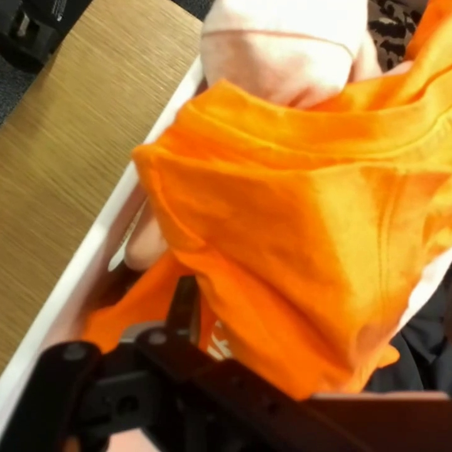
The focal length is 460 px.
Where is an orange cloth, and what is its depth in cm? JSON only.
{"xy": [313, 201], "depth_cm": 11.6}
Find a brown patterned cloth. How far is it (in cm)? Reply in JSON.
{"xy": [394, 19], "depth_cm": 21.9}
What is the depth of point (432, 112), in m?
0.130
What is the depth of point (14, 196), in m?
0.318
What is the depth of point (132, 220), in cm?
18.9
